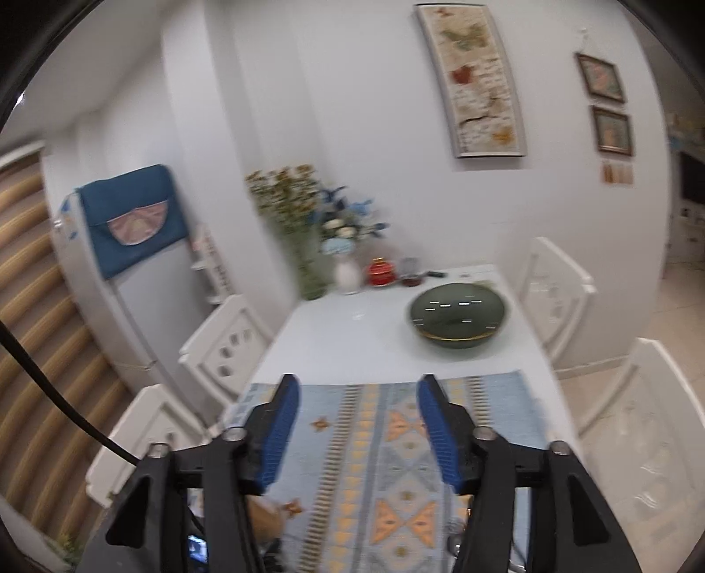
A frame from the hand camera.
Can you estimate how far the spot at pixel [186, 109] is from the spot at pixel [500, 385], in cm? 128.9 cm
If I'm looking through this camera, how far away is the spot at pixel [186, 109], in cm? 63.8 cm
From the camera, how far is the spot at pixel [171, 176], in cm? 96.3 cm
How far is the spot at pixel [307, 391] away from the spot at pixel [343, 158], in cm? 76.6 cm
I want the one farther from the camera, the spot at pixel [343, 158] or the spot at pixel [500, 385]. The spot at pixel [343, 158]
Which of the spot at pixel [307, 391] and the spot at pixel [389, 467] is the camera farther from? The spot at pixel [307, 391]
